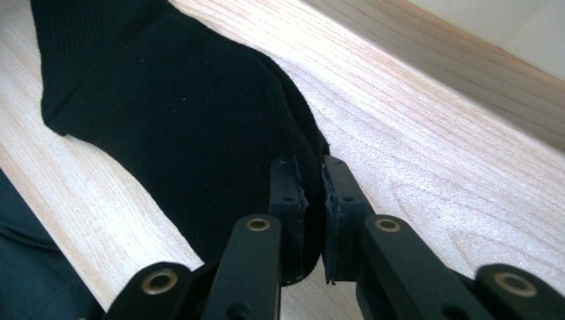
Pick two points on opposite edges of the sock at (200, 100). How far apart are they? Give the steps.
Real size: about 8.3 cm
Opposite edges: (135, 176), (246, 48)
Size in pixels = sqrt((246 - 135)^2 + (176 - 48)^2) = 169 px
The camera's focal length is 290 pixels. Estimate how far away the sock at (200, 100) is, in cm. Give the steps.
Distance = focal length * real size / size in pixels = 290 * 8.3 / 169 = 14.2 cm
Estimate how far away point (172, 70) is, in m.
0.15
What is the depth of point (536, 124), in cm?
11.3
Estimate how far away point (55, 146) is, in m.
0.17
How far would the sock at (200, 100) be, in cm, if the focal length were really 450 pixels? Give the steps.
Distance = focal length * real size / size in pixels = 450 * 8.3 / 169 = 22.1 cm
